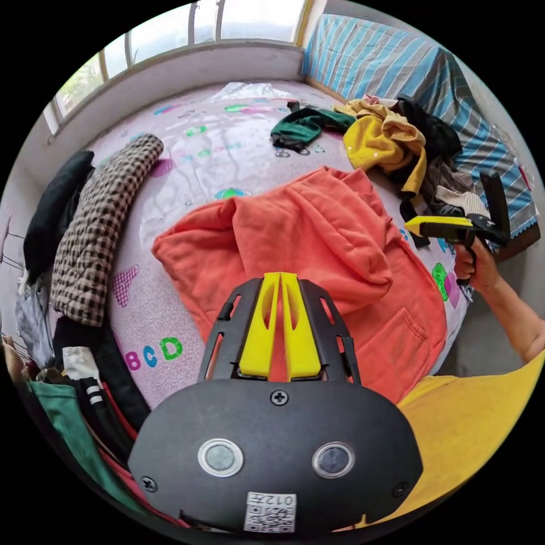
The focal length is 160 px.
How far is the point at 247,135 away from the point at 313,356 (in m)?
0.626

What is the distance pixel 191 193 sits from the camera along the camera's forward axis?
32.2 cm

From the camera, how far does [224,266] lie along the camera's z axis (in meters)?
0.251

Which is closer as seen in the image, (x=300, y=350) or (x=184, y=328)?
(x=300, y=350)

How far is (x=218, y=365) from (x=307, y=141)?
2.027 ft

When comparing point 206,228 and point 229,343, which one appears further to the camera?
point 206,228

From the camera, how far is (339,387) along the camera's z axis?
4.9 cm

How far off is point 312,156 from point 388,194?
280 mm

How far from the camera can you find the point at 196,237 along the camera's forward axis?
0.786ft

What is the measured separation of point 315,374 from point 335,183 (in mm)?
368

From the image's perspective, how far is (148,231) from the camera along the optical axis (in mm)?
281

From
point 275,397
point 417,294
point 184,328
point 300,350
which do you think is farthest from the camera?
point 417,294

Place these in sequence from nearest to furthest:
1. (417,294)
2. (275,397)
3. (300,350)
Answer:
1. (275,397)
2. (300,350)
3. (417,294)

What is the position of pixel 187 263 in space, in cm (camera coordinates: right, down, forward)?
(-14.1, -2.3, 23.5)

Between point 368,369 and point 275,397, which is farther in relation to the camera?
point 368,369

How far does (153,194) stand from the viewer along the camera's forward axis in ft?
1.017

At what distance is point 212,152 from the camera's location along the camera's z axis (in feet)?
1.222

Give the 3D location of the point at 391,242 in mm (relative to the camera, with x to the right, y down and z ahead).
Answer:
(296, -88, 335)

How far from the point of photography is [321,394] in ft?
0.155

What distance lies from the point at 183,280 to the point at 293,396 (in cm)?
24.3

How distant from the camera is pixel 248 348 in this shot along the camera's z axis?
7.1cm

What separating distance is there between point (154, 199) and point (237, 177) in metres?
0.221

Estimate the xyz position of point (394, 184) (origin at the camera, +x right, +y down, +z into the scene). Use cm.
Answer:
(45.0, -34.7, 43.4)
